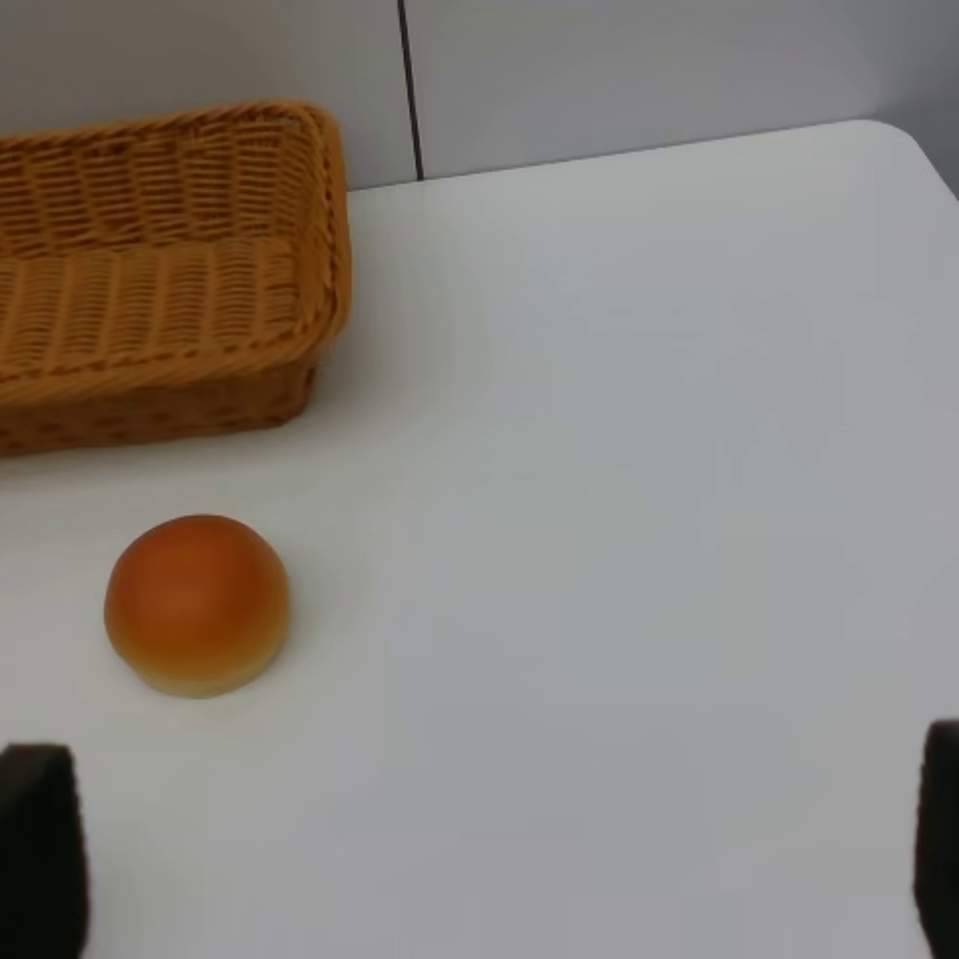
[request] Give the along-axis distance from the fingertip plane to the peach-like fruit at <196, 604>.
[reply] 27.6cm
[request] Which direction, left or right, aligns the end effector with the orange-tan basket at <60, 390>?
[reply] Left
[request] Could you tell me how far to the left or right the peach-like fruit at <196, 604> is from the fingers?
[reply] Left by 9.5cm
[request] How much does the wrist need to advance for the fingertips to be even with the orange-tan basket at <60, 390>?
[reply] 35.7cm
